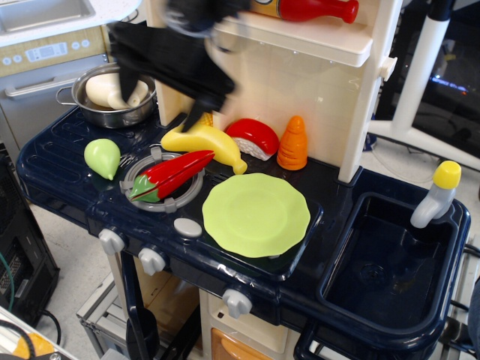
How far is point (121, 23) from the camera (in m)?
0.333
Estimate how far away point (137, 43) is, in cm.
33.0
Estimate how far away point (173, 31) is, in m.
0.306
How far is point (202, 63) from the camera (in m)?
0.341
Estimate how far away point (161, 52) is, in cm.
32.5
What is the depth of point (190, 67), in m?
0.327
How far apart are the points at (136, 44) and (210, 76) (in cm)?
5.8
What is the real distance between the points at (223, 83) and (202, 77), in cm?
1.6
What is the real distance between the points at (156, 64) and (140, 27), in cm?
2.9
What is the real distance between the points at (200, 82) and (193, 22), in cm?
7.0
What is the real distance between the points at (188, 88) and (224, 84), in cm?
3.2
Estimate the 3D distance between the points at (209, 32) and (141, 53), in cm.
7.7
